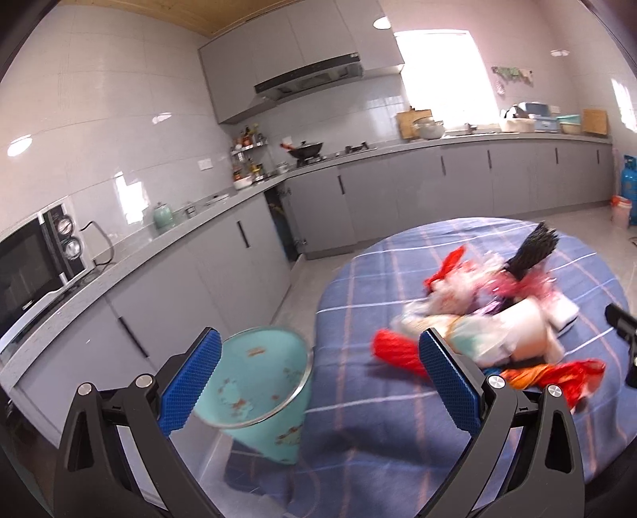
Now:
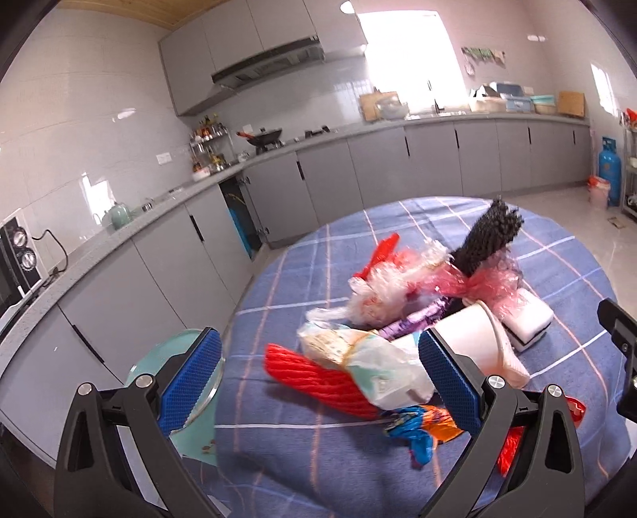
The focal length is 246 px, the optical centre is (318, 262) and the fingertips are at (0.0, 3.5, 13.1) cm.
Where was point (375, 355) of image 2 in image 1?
[477, 325]
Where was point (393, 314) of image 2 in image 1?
[465, 309]
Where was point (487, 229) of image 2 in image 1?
[534, 245]
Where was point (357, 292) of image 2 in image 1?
[438, 291]
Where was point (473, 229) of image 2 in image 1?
[523, 245]
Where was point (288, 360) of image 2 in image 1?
[395, 341]
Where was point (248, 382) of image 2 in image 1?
[347, 367]
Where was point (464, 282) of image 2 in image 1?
[516, 284]
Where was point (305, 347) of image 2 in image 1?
[408, 331]
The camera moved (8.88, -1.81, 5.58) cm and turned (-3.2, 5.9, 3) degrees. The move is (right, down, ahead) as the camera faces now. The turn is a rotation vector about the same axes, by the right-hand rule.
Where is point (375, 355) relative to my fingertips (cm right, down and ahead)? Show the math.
In image 1: (477, 325)
Lens distortion: too large to triangulate
Estimated depth: about 14.6 cm
Right of the camera: about 3.6 cm
Down from the camera: about 5.9 cm
Offset = (right, down, depth) - fingertips = (3.6, 5.9, 14.6) - (0.0, 3.5, 13.1) = (3.6, 2.4, 1.5) cm
Between the fingers? no
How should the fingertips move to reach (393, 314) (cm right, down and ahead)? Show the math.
In image 1: (465, 309)
Lens distortion: too large to triangulate
Estimated depth: about 24.3 cm
Right of the camera: about 7.8 cm
Down from the camera: about 5.4 cm
Offset = (right, down, depth) - fingertips = (7.8, 5.4, 24.3) - (0.0, 3.5, 13.1) = (7.8, 1.9, 11.2) cm
Between the fingers? no
